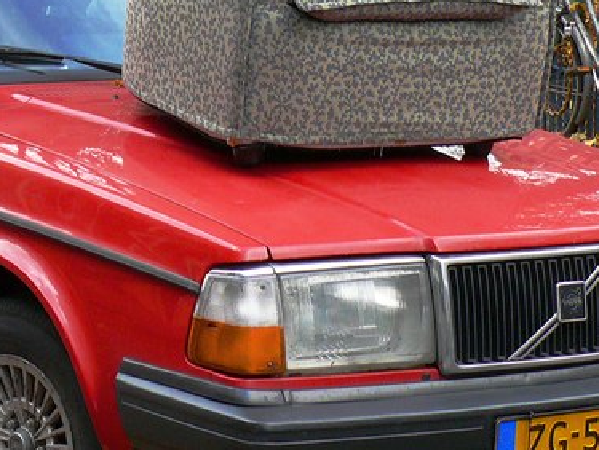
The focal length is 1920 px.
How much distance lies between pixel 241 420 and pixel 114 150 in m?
0.98

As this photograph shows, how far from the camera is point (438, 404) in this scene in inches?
167

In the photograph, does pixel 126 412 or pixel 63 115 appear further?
pixel 63 115

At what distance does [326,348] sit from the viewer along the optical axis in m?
4.22

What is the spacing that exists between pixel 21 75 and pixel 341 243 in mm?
1563

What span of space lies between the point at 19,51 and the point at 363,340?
1.76 m

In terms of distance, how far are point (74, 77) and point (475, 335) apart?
172 cm

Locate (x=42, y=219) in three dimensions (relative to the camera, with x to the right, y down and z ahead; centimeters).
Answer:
(-61, -1, 457)

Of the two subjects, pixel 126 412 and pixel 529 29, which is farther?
pixel 529 29

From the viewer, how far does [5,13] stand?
18.2 feet

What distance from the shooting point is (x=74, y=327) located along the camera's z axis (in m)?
4.46

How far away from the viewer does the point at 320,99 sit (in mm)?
4762

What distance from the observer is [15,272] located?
461 cm

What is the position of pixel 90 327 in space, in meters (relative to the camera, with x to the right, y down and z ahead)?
(-0.48, 0.24, 4.44)

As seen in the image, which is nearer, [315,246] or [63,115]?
[315,246]

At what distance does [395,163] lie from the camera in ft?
16.2

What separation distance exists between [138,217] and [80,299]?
0.90 ft

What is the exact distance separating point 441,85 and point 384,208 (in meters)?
0.60

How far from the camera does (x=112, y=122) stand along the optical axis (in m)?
5.08

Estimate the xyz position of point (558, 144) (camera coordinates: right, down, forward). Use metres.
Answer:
(0.73, -0.23, 5.50)

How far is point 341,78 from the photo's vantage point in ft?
15.7
